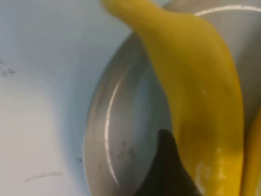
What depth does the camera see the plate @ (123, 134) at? Roughly 16.1 cm
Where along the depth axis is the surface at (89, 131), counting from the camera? Roughly 15.7 cm
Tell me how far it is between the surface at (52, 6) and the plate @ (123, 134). Roughly 8.8 cm
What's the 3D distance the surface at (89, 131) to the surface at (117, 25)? Roughly 6.9 cm
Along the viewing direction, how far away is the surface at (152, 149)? Roughly 16.6 cm
